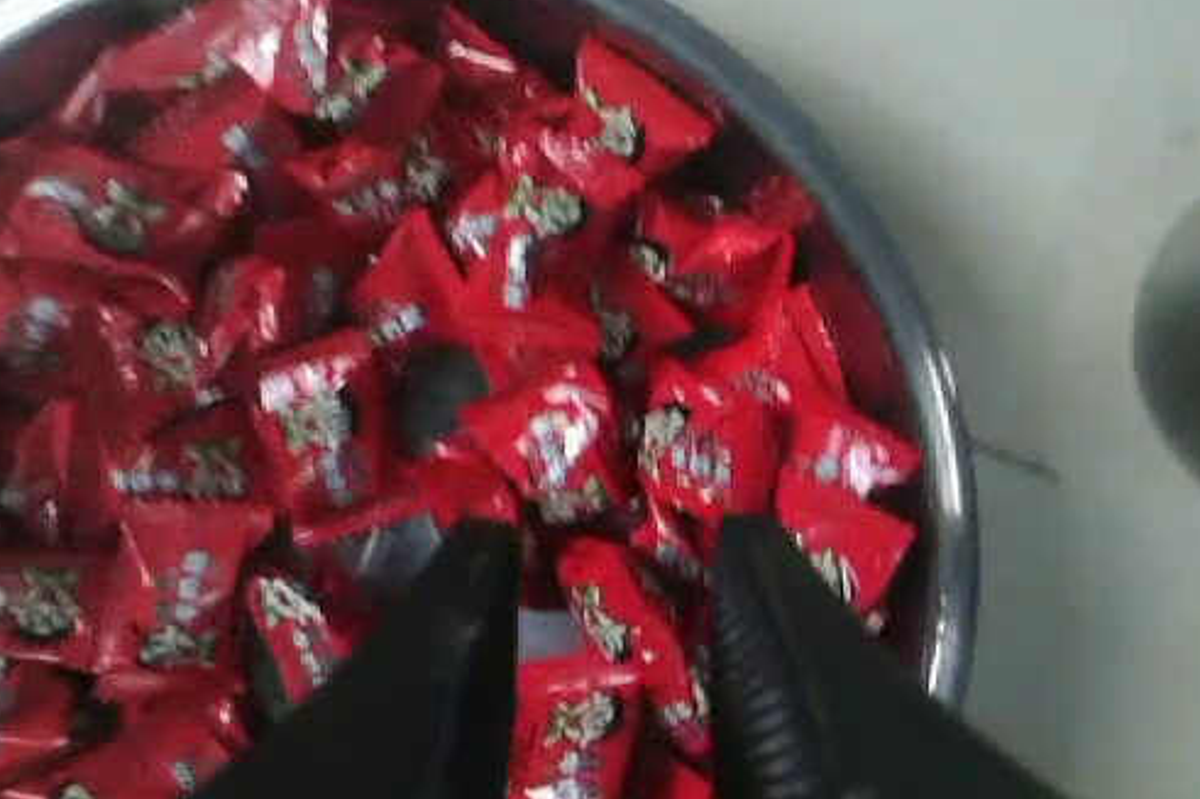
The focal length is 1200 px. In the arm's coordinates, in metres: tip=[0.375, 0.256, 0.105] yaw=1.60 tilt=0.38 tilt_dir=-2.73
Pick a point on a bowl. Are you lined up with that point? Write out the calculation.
Bowl: pixel (3, 69)
Where the gripper would land: (690, 456)
Offset right in the picture ≈ -0.132 m
Offset up in the picture ≈ 0.070 m
Picture right, in the arm's axes = (cos(yaw), sin(yaw)) = (cos(1.60), sin(1.60)) = (-0.029, 1.000)
Picture up, in the arm's axes = (-sin(yaw), cos(yaw)) = (-1.000, -0.029)
Move = offset right × picture right + offset up × picture up = -0.132 × (-0.029, 1.000) + 0.070 × (-1.000, -0.029) = (-0.066, -0.134) m
Target = tip + move = (0.375, 0.256) + (-0.066, -0.134) = (0.309, 0.122) m
Length of the move = √((-0.066)² + (-0.134)²) = 0.149 m
Lined up (within 0.02 m)? 0.149 ≥ 0.02, so no
